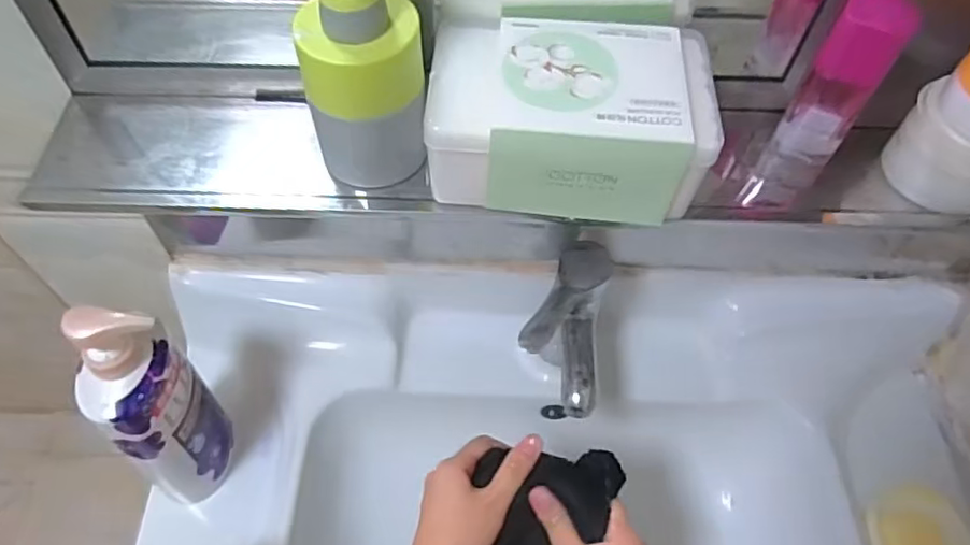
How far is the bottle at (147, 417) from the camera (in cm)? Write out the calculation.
Edge pixels: (70, 308), (216, 490)
Real size ≈ 18.6 cm
Apparent size = √((216 − 70)² + (490 − 308)²) = 233 px
Focal length ≈ 660 px
Depth = focal length × real size / apparent size = 660 × 18.6 / 233 = 52.7 cm
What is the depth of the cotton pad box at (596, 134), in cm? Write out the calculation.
Edge pixels: (424, 119), (724, 138)
Real size ≈ 19.2 cm
Apparent size = √((724 − 424)² + (138 − 119)²) = 301 px
Depth = focal length × real size / apparent size = 660 × 19.2 / 301 = 42.1 cm
